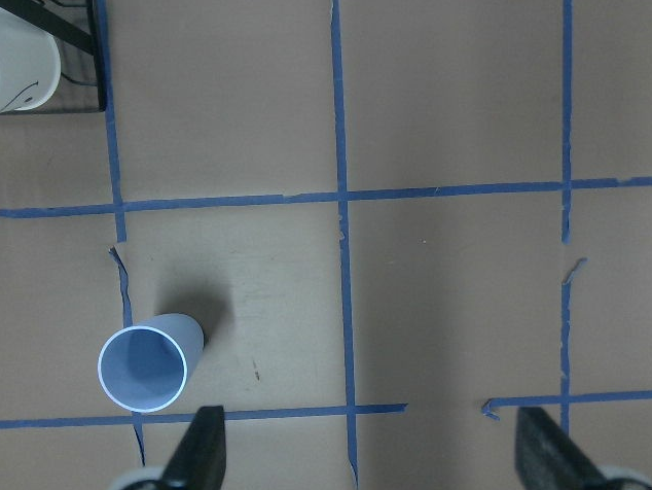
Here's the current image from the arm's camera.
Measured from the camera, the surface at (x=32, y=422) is 53.9 cm away.
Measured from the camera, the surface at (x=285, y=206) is 51.5 cm away.
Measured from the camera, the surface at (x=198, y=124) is 50.7 cm away.
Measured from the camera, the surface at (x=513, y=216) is 51.5 cm away.
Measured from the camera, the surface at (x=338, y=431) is 53.9 cm away.
